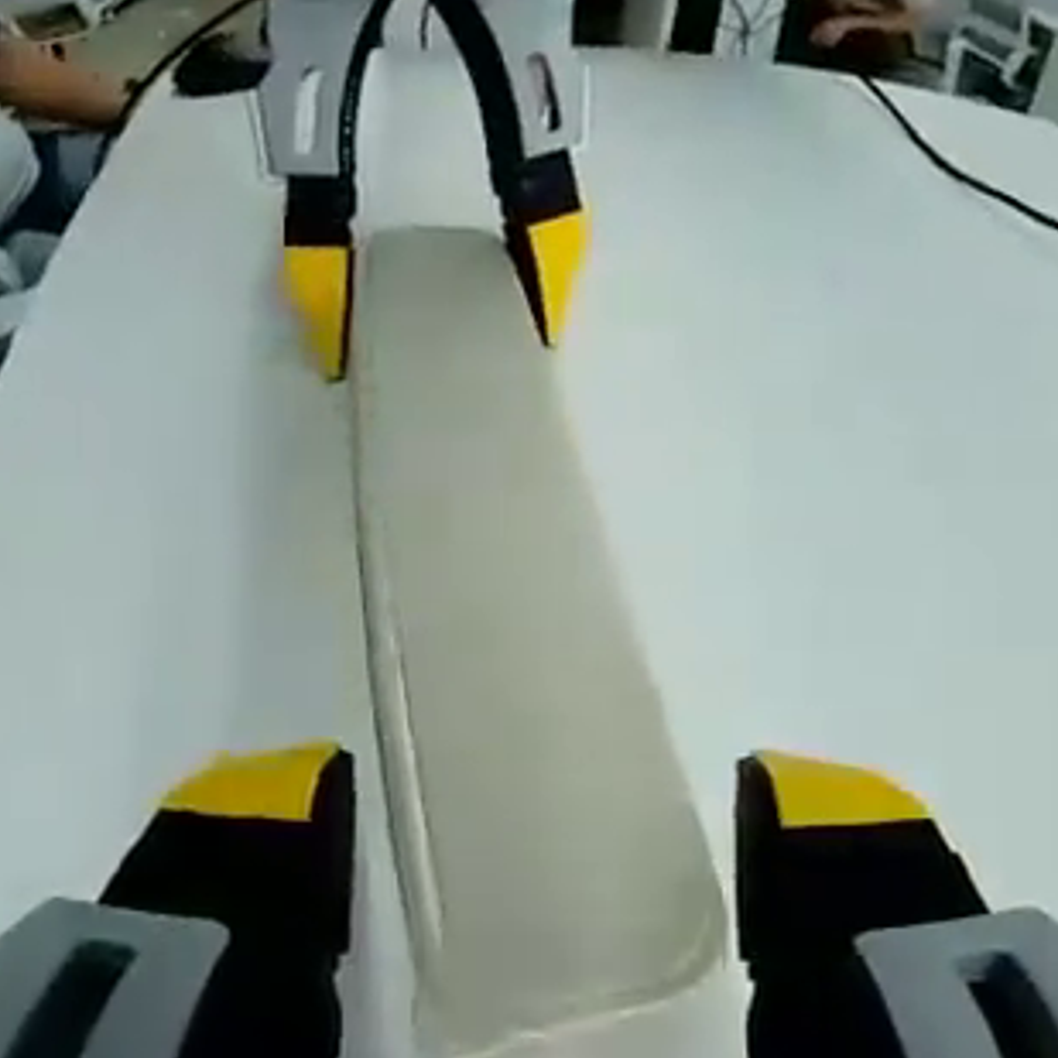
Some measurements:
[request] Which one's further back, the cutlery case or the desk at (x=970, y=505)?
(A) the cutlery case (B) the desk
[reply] B
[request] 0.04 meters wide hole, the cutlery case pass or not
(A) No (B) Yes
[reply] A
